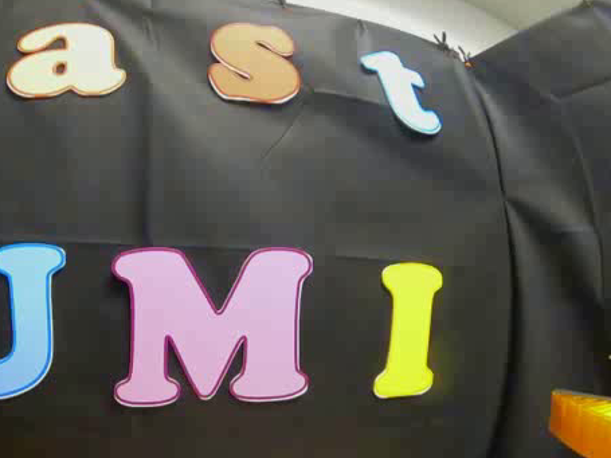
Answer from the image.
<question>need distance point (293,357) to point (43,215)
[millimeters] Just the number.</question>
<answer>527</answer>
<question>What's the depth of point (348,22) in this frame, in millimeters? Just the number.</question>
<answer>1034</answer>
<question>Say how far point (104,261) is from point (8,167). [millimeters] Just the number.</question>
<answer>268</answer>
